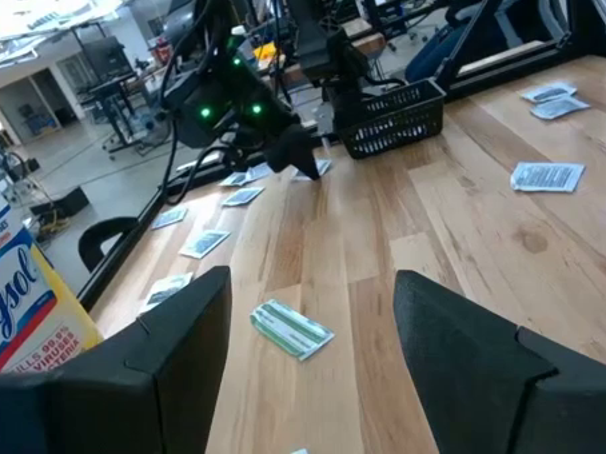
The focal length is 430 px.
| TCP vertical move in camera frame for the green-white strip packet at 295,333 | Down |
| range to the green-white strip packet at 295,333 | 360 millimeters |
